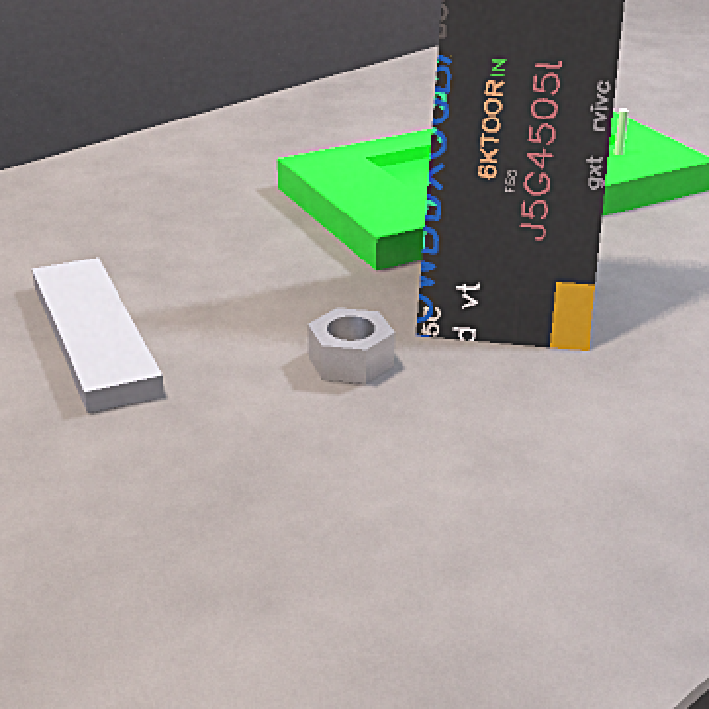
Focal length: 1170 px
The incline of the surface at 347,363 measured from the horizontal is 90 deg.
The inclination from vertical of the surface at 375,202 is 90 deg.
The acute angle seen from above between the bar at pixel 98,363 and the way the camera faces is 23 deg.
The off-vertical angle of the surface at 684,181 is 0 deg.
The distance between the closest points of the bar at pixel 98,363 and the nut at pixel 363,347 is 6.5 cm.
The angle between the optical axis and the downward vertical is 59 deg.
